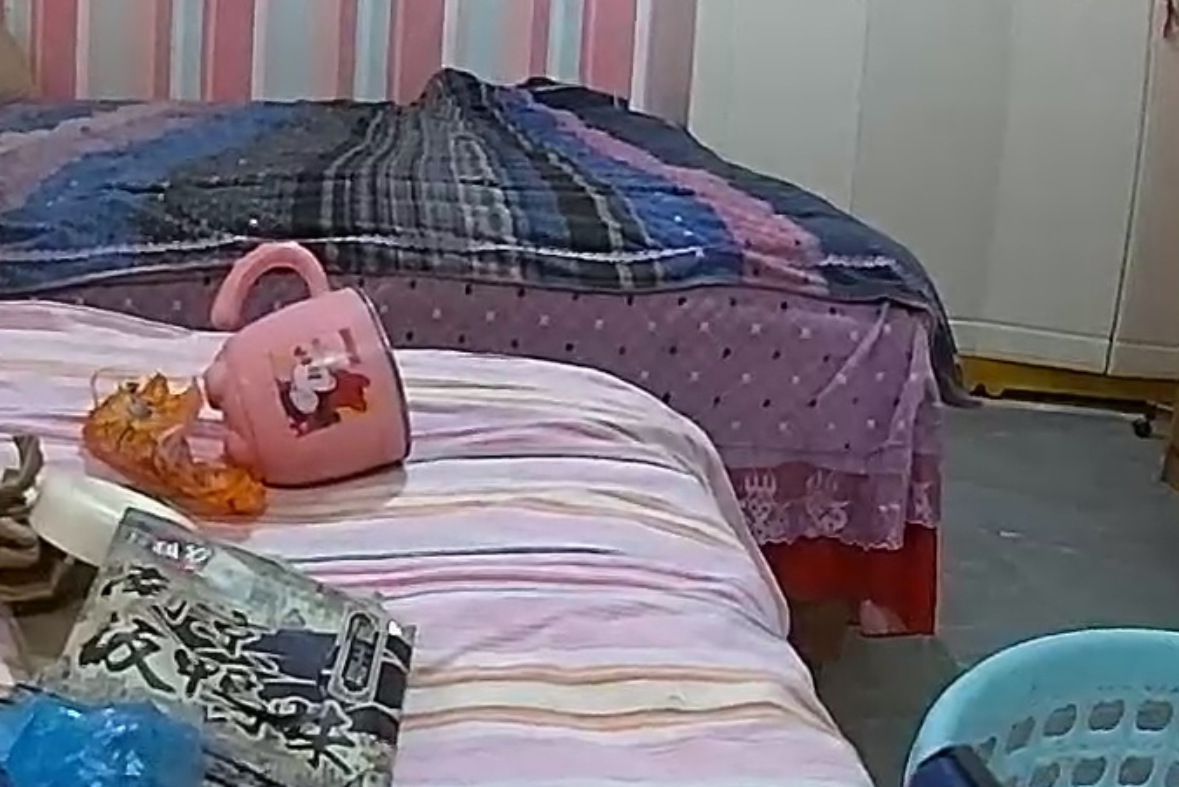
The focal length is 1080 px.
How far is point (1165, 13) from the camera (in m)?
2.119
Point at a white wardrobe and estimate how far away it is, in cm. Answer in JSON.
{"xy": [979, 32], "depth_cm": 217.8}
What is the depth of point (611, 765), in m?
0.282
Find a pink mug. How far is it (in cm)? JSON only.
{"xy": [300, 386], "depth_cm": 42.6}
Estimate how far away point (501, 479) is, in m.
0.452
